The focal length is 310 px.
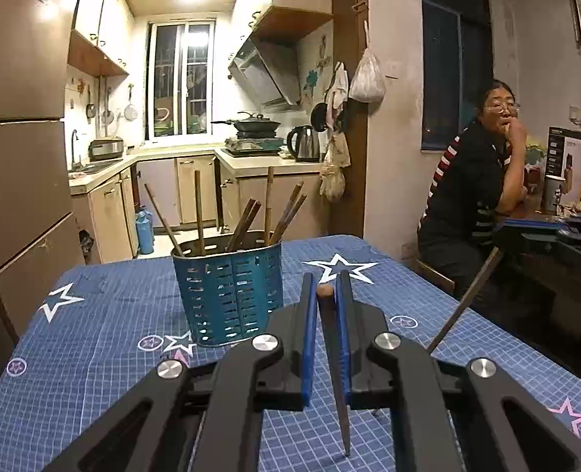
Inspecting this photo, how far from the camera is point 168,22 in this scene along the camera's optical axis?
2576mm

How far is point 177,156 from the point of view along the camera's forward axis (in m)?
2.70

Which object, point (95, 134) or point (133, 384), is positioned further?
point (95, 134)

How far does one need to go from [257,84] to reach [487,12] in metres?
1.99

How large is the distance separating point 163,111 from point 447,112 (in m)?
2.85

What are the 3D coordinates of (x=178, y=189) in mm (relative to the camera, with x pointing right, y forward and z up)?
(-1090, 2801, 424)

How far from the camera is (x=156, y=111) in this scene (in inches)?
117.29

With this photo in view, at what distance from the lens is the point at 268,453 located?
0.818ft

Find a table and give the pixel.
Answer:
(99, 328)

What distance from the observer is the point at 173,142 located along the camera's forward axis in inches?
121.22

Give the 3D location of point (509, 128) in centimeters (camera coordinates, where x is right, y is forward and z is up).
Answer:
(76.1, 82.5, 36.8)

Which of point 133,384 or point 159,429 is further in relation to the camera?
point 133,384

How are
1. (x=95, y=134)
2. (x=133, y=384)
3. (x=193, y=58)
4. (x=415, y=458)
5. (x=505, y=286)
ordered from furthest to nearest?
(x=193, y=58), (x=95, y=134), (x=505, y=286), (x=133, y=384), (x=415, y=458)

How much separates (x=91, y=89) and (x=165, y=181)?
4.195 ft

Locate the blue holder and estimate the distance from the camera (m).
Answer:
(230, 288), 0.393 m

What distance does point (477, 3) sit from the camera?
4.567 ft

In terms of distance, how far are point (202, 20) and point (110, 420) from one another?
366.4 cm

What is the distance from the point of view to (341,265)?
0.64m

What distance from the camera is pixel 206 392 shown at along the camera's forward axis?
6.9 cm
